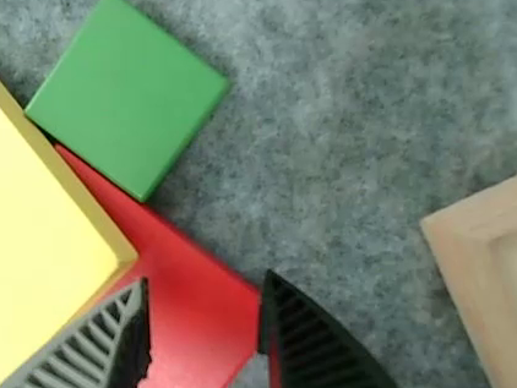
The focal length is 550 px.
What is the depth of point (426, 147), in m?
0.131
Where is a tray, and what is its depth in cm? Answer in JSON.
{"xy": [515, 288], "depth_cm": 13.1}
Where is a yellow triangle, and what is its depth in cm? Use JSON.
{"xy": [14, 240], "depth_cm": 12.9}
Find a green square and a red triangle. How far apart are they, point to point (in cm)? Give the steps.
Green square: at (129, 93), depth ~ 12.8 cm
Red triangle: at (185, 361), depth ~ 13.3 cm
Offset across the image ~ 6.5 cm
Depth offset = 13.3 - 12.8 = 0.5 cm
Straight-line distance = sqrt(offset across the image**2 + depth offset**2) = sqrt(6.5**2 + 0.5**2) = 6.5 cm
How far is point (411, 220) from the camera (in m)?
0.133
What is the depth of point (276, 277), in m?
0.127
